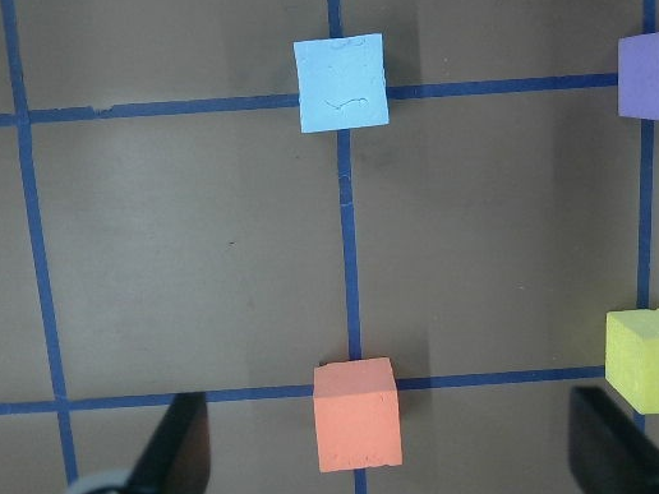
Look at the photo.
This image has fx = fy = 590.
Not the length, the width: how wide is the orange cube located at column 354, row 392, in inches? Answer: 2.4 inches.
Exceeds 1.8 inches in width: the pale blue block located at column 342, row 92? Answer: Yes.
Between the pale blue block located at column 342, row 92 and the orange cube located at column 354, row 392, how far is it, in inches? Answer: 8.6 inches.
